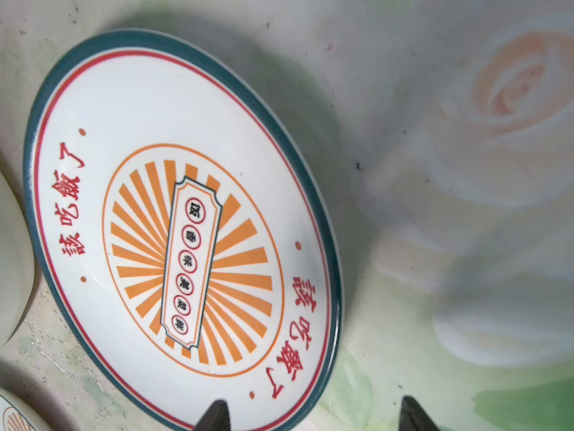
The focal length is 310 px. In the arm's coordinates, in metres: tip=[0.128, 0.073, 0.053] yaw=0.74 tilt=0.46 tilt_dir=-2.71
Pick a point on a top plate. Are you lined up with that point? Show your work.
Top plate: at (182, 233)
Going straight down, the gripper lands at: (333, 359)
Gap right in the picture ≈ -0.076 m
Gap up in the picture ≈ 0.032 m
Picture right, in the arm's axes = (cos(yaw), sin(yaw)) = (cos(0.74), sin(0.74)) = (0.738, 0.674)
Picture up, in the arm's axes = (-sin(yaw), cos(yaw)) = (-0.674, 0.738)
Move = gap right · picture right + gap up · picture up = -0.076 · (0.738, 0.674) + 0.032 · (-0.674, 0.738) = (-0.078, -0.028) m
New position = tip + move = (0.128, 0.073) + (-0.078, -0.028) = (0.050, 0.045) m
Distance to move = √((-0.078)² + (-0.028)²) = 0.083 m
Lined up (within 0.02 m)? 0.083 ≥ 0.02, so no
